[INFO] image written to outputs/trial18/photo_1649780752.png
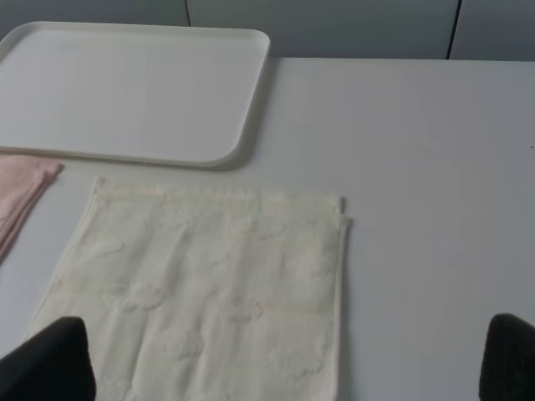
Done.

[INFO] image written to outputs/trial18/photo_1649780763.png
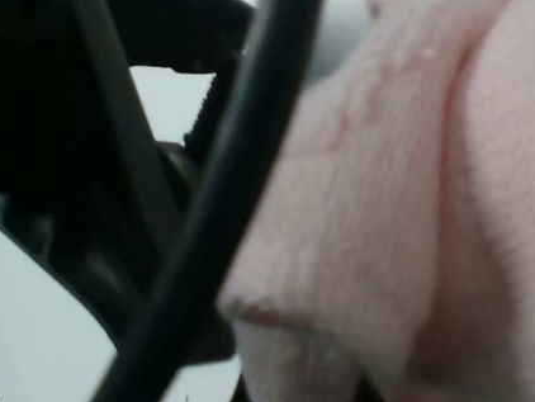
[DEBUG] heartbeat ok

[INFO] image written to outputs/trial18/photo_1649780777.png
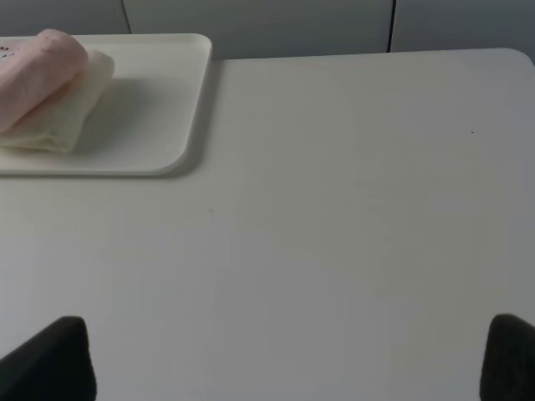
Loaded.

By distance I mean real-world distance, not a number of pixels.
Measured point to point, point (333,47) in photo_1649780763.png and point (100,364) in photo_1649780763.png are 205mm apart.
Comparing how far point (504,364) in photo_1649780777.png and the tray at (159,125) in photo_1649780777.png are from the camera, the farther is the tray at (159,125) in photo_1649780777.png.
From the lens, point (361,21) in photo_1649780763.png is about 210mm away.
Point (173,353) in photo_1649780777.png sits 372mm from the camera.
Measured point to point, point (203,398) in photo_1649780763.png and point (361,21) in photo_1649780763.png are 153mm apart.
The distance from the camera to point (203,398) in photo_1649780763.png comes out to 287mm.
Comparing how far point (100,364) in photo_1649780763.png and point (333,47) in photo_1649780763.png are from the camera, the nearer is point (333,47) in photo_1649780763.png.
